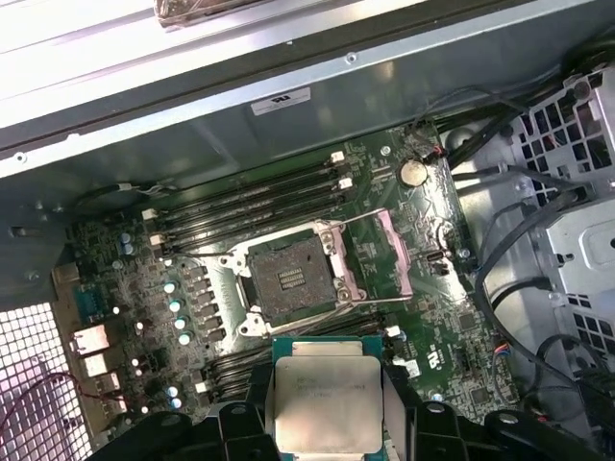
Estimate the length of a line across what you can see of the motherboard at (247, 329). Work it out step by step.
True size ≈ 29.7 cm
Endpoints: (87, 375), (474, 264)
Size in pixels = √((474 − 87)² + (375 − 264)²) = 403 px
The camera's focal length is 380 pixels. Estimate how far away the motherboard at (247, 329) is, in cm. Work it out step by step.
Depth = focal length × true size ÷ size in pixels = 380 × 29.7 ÷ 403 = 28.0 cm
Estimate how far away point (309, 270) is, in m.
0.293
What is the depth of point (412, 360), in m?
0.296
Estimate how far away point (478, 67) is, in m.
0.224
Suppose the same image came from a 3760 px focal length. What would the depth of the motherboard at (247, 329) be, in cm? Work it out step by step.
Depth = focal length × true size ÷ size in pixels = 3760 × 29.7 ÷ 403 = 277.1 cm
